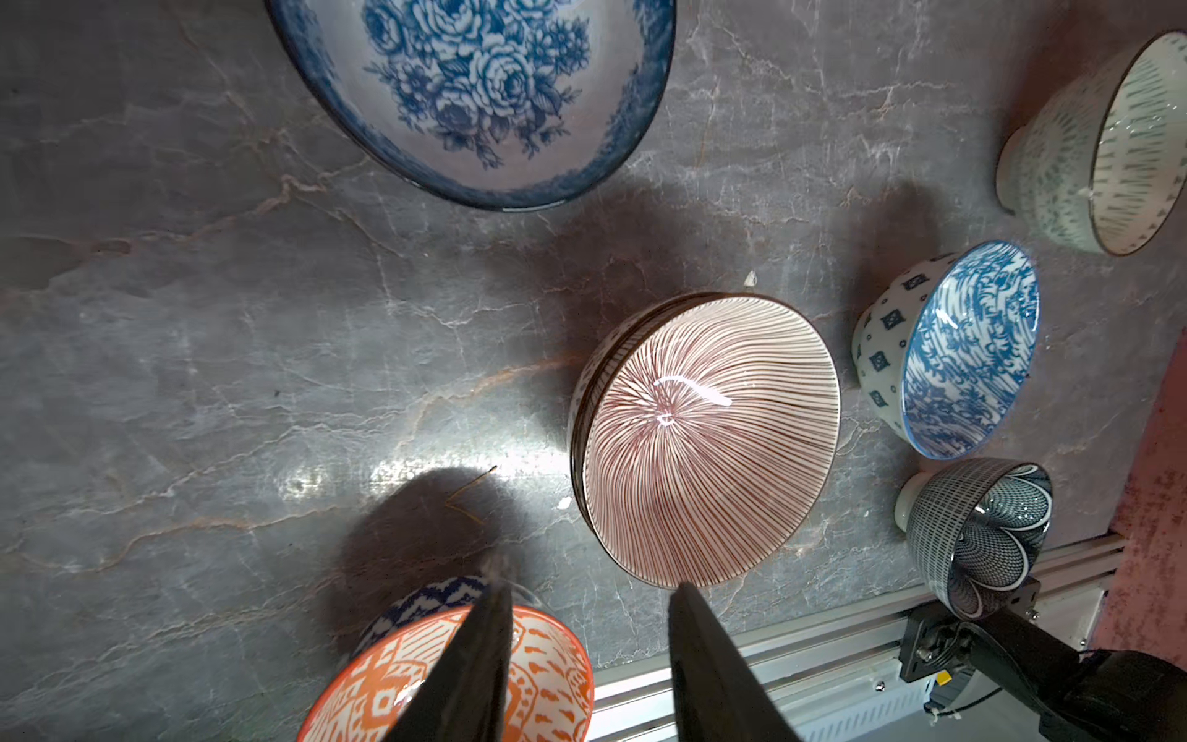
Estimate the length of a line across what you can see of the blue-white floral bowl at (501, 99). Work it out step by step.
Real size ≈ 10.1 cm
Opposite edges: (323, 105), (658, 105)
Apparent size = 658 - 323 = 335 px
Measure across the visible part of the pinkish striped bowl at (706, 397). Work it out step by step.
Real size ≈ 11.3 cm
Opposite edges: (704, 294), (704, 585)
Apparent size = 585 - 294 = 291 px
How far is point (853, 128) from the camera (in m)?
0.243
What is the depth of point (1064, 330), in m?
0.374
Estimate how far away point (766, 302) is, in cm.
15.0
